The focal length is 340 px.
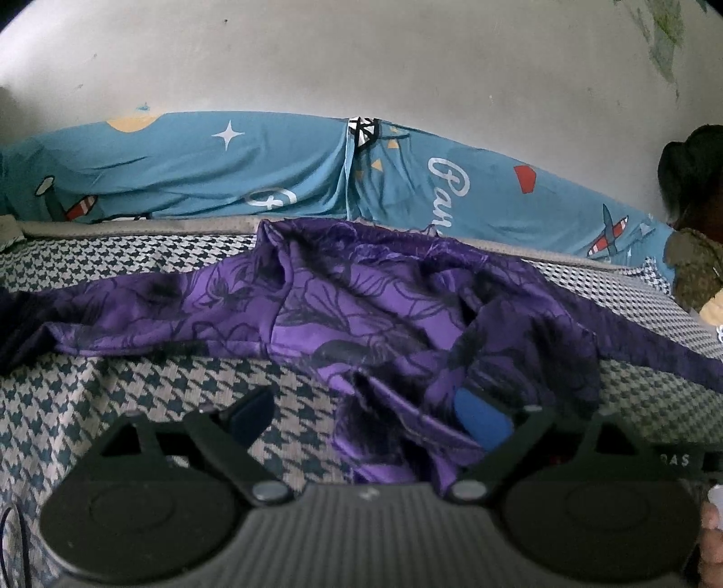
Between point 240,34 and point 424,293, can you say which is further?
point 240,34

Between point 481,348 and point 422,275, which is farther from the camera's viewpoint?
point 422,275

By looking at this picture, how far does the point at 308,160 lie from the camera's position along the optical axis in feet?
1.51

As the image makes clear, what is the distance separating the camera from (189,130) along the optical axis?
0.40m

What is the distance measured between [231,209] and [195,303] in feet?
0.72

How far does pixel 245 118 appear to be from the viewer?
1.407ft

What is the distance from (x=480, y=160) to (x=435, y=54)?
0.23 metres

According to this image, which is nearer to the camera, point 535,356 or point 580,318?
point 535,356

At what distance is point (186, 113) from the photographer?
40.8 centimetres

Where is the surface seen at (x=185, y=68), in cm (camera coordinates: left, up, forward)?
(31.2, 41.3, 40.2)

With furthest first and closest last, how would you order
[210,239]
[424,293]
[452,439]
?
[210,239], [424,293], [452,439]

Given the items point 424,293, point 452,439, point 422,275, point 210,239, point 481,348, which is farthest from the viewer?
point 210,239

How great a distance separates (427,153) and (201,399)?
48.2cm

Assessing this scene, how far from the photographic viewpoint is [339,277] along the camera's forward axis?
12.34 inches

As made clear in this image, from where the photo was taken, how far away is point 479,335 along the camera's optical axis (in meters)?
0.21

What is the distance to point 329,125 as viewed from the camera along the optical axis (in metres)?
0.46

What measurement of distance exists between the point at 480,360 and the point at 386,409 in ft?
0.20

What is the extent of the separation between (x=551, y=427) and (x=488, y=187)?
55.4 cm

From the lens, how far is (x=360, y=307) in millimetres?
254

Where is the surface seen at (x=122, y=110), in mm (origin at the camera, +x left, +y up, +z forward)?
(441, 359, 399)

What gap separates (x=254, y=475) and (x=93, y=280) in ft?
1.12

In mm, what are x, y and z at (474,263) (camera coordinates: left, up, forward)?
(-131, 59, 405)

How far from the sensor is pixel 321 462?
0.649 ft
